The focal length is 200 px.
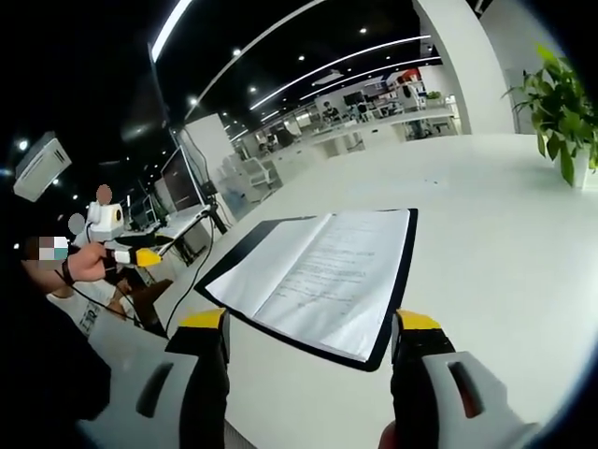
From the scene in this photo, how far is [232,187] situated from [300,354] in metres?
4.228

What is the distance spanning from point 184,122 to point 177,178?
4.458 meters

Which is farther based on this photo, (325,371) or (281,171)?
(281,171)

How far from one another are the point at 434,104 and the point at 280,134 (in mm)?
3973

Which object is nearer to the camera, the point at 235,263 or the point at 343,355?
the point at 343,355

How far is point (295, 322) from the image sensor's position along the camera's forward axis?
24.1 centimetres

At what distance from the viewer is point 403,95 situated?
325.4 cm

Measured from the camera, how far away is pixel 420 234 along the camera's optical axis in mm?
297

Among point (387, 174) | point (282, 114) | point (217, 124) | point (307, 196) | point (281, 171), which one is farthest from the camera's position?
point (282, 114)

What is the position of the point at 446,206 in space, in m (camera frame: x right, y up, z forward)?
(0.281, 0.045, 0.323)

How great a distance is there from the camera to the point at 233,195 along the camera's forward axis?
13.413ft

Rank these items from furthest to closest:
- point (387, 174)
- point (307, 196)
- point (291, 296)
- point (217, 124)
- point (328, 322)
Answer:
1. point (217, 124)
2. point (307, 196)
3. point (387, 174)
4. point (291, 296)
5. point (328, 322)

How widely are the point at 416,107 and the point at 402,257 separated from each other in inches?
180.76

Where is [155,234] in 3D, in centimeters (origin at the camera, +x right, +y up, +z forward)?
(-32.8, -1.2, 33.8)

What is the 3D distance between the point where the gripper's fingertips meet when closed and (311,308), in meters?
0.136

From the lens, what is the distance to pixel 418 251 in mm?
270

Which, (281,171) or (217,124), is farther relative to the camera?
(217,124)

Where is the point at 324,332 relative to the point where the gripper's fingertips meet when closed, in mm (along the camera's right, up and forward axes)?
(17, -59, 82)

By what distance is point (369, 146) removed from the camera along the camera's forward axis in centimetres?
221.8

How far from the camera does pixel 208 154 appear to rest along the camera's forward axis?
12.868 feet

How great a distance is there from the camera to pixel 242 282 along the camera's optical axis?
0.385 m

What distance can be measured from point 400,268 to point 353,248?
9.6 cm

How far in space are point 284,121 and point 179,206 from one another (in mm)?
4986

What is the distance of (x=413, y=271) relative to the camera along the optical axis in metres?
0.243

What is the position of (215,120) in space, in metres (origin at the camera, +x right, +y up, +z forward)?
(-2.316, 2.764, 4.091)

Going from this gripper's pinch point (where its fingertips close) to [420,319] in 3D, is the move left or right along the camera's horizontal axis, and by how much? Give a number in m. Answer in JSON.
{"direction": "right", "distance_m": 0.074}

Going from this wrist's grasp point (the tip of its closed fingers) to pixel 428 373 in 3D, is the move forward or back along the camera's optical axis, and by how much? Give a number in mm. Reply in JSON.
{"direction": "back", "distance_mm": 68}
